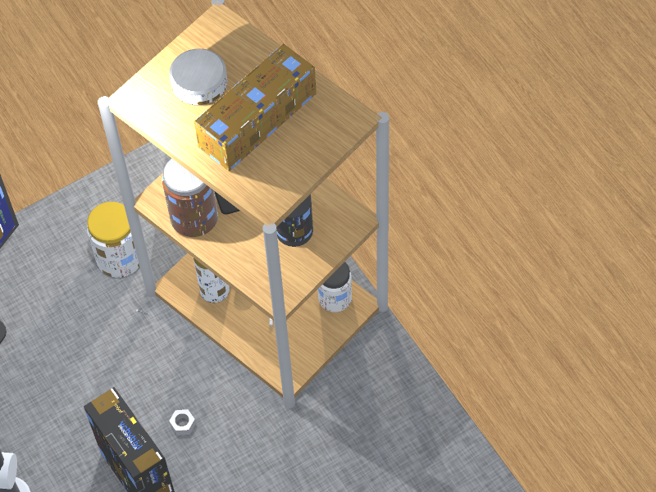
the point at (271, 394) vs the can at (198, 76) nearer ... the can at (198, 76)
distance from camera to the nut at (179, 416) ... 2.96 meters
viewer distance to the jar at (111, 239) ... 2.99 meters
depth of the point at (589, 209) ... 4.19 meters
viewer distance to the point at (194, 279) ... 3.08 meters
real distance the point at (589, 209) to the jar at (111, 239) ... 1.58 meters
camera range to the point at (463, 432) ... 2.94 meters
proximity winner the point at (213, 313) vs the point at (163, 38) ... the point at (213, 313)
